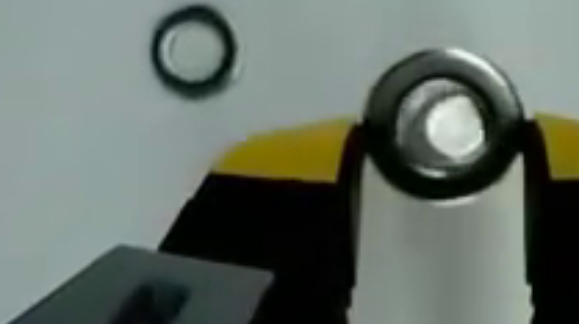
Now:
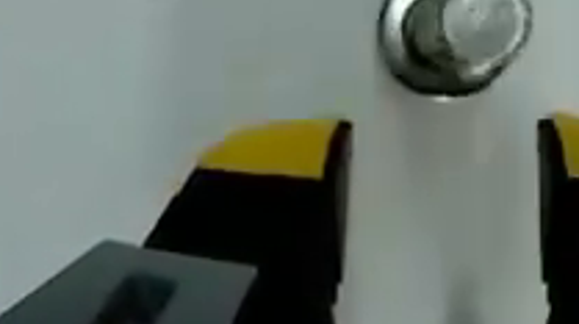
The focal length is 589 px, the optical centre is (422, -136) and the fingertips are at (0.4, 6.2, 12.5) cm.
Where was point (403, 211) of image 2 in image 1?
[400, 265]
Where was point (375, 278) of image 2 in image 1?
out of view
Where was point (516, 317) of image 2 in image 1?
out of view
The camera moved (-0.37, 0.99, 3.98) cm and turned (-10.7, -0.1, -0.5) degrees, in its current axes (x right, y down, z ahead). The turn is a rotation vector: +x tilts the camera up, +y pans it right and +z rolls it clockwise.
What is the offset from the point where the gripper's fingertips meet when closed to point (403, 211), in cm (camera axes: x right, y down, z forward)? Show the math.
In image 1: (400, 265)
Lens distortion: too large to triangulate
Depth by eye ≈ 14.5 cm
Right of the camera ≈ -0.5 cm
Down from the camera ≈ 9.8 cm
Offset = (right, down, depth) - fingertips = (-0.5, 9.8, 14.5) - (0.4, 6.2, 12.5) = (-0.9, 3.6, 2.0) cm
Would closing now pinch that exact spot? no
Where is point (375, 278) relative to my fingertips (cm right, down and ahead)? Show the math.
In image 1: out of view, so can't triangulate
Depth by eye ≈ 13.7 cm
Right of the camera ≈ -1.3 cm
Down from the camera ≈ 11.8 cm
Offset = (right, down, depth) - fingertips = (-1.3, 11.8, 13.7) - (0.4, 6.2, 12.5) = (-1.7, 5.6, 1.2) cm
Would closing now pinch that exact spot? no
